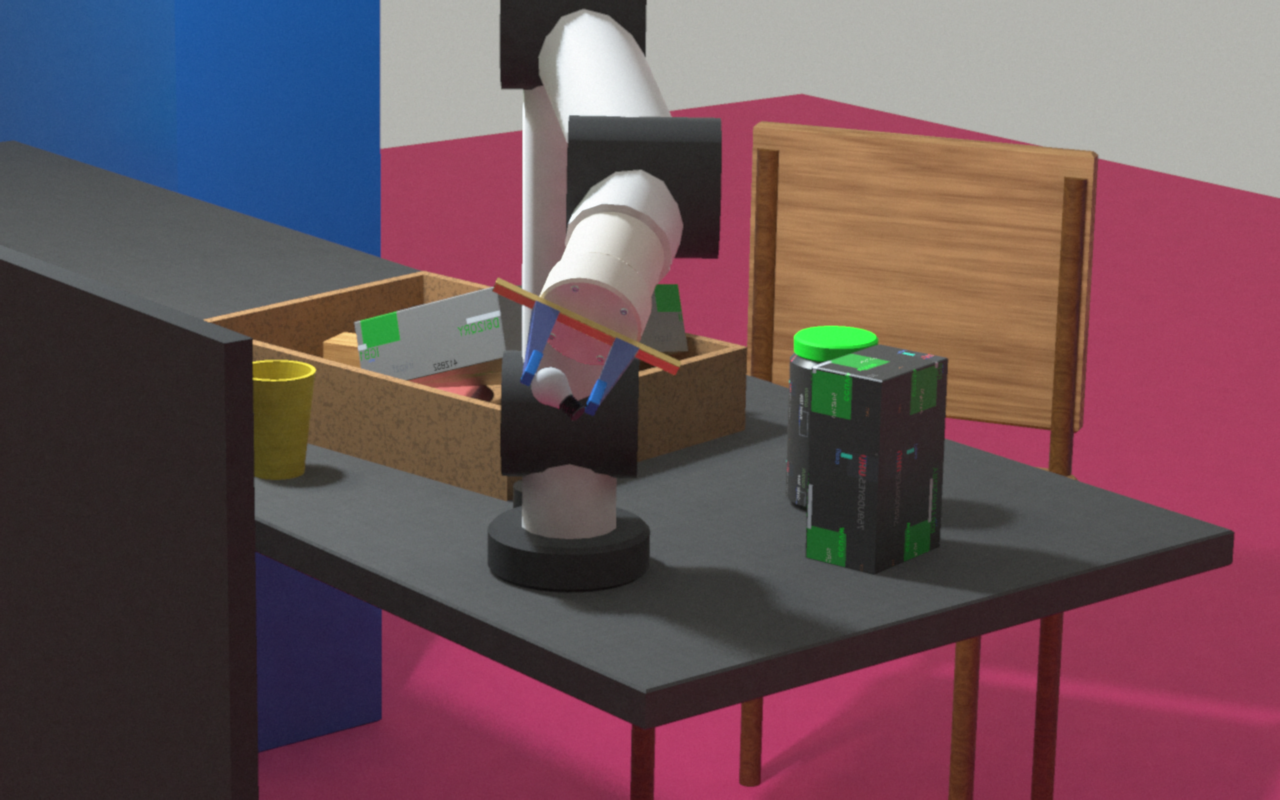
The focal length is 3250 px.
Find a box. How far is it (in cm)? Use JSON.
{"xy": [876, 458], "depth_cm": 244.3}
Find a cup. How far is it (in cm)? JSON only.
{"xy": [281, 417], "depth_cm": 265.7}
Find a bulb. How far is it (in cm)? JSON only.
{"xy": [556, 392], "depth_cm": 199.9}
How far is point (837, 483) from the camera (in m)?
2.47
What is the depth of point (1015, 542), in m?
2.55
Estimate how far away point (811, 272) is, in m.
3.94
